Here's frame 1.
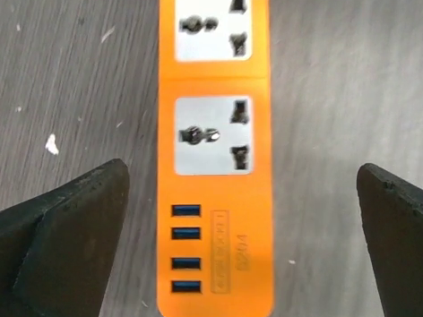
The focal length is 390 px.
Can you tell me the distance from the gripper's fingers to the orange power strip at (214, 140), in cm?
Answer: 2.3
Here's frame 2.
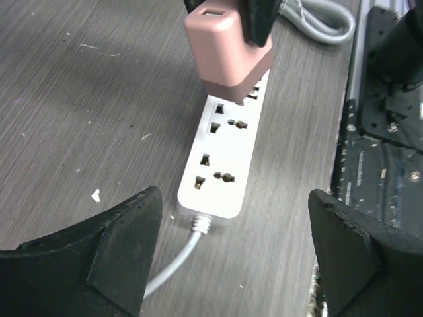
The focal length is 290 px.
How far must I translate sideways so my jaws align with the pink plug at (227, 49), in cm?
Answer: left: 0.3
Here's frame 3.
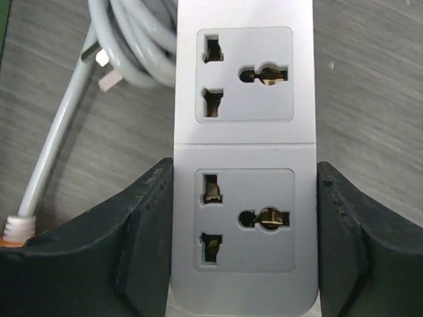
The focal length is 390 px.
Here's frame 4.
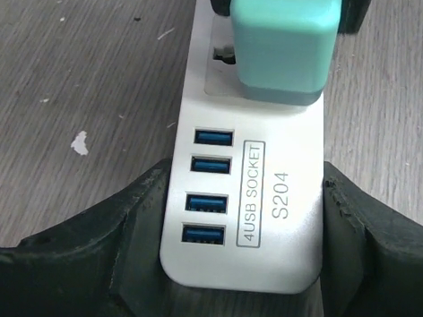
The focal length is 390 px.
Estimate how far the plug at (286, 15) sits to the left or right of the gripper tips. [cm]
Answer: right: 1.1
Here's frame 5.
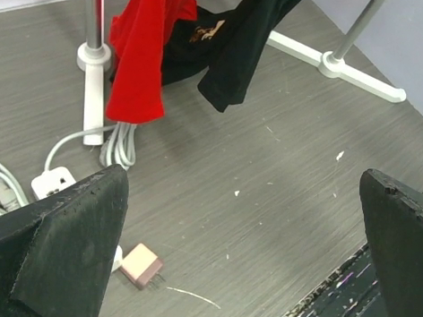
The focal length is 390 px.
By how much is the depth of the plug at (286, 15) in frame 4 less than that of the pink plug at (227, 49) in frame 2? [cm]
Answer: 4.3
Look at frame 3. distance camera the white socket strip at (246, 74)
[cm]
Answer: 13.6
